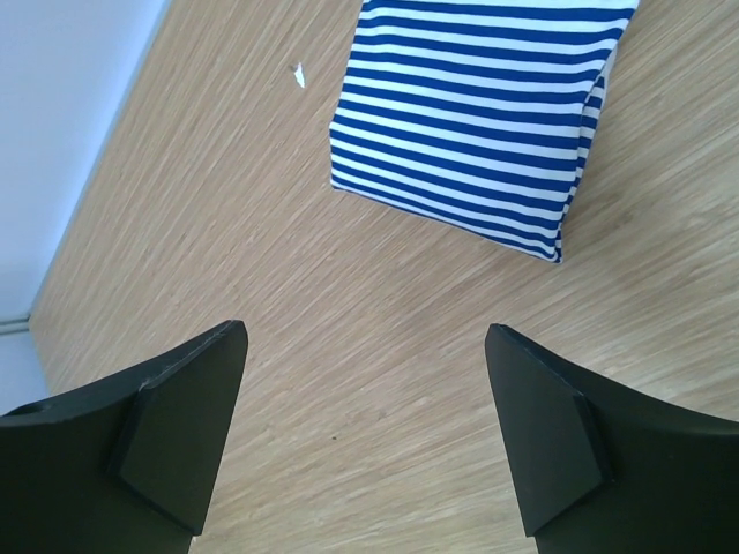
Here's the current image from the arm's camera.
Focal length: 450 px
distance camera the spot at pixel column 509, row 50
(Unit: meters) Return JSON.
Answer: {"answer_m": 0.216}
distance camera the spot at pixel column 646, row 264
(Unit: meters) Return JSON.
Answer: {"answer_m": 0.225}
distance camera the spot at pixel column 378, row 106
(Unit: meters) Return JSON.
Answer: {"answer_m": 0.258}
